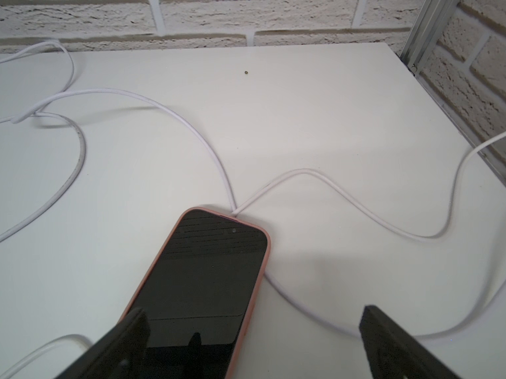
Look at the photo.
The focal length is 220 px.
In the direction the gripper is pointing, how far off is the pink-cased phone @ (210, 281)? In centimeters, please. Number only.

4.8

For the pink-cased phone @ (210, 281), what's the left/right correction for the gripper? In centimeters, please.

left 3.2

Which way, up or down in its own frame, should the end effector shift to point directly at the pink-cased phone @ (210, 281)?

down

